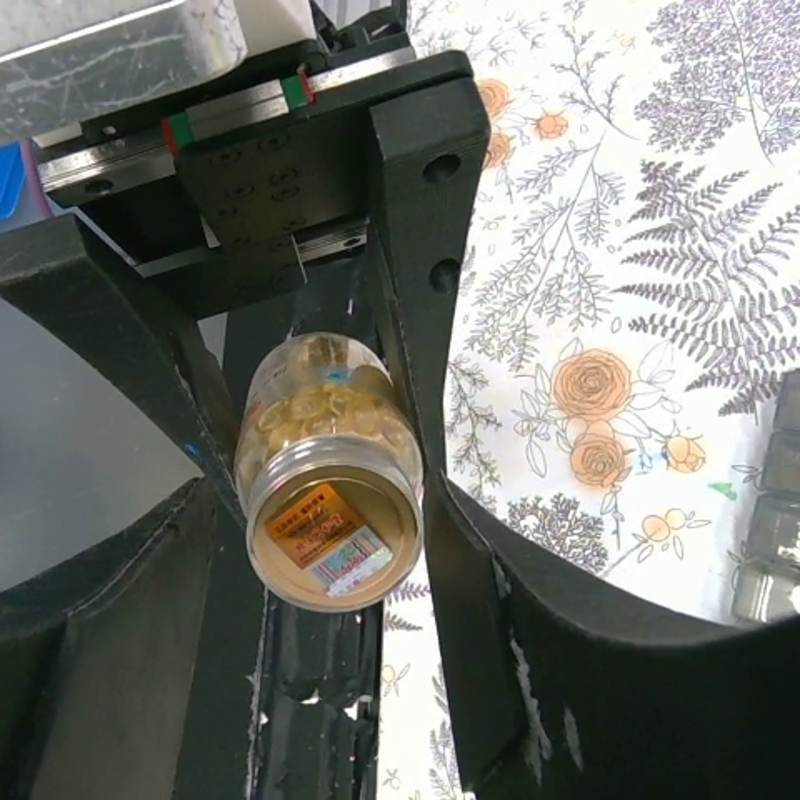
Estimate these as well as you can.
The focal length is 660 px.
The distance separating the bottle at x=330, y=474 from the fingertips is 0.009 meters.
